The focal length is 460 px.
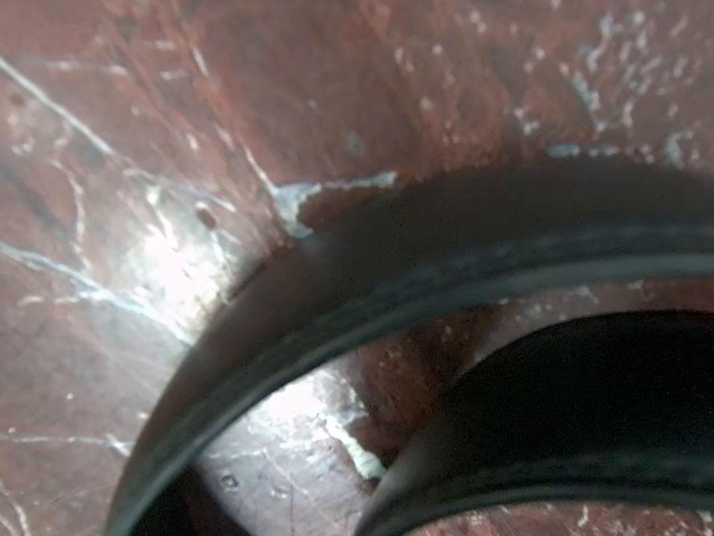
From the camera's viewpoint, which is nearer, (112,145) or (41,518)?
(112,145)

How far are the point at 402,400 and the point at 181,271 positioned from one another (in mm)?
50

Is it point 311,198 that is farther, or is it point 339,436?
point 339,436

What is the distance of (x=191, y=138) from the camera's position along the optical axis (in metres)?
0.075

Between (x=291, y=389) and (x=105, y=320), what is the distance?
1.51 inches

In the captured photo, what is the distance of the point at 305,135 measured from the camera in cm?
7.5

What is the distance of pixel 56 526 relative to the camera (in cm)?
11.2

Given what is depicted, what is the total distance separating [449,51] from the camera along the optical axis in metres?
0.070

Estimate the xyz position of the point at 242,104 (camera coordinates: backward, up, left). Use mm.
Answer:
(-73, 23, 18)

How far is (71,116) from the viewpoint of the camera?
7.4 cm

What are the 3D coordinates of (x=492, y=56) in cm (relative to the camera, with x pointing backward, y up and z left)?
(-7.0, 2.8, -2.0)

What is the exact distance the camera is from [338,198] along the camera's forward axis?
78 mm

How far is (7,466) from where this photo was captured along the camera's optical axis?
0.341 feet

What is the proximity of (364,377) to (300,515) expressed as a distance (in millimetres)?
43

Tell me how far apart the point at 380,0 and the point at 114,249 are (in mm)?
58

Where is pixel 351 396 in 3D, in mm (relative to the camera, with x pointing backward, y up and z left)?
(-95, -26, 1)

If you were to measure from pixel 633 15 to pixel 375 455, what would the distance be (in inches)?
3.45

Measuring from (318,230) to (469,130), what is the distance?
0.029 meters

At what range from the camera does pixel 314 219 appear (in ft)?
0.262

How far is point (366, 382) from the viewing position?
0.093 meters
